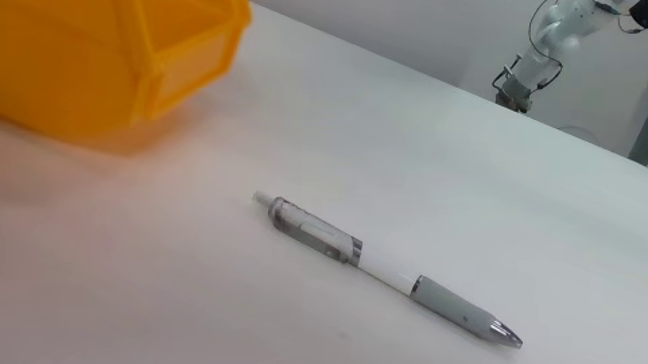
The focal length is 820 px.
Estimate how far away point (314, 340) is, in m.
0.338
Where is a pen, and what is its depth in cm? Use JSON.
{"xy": [291, 220], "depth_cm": 40.7}
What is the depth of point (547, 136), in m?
0.730
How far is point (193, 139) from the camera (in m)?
0.469
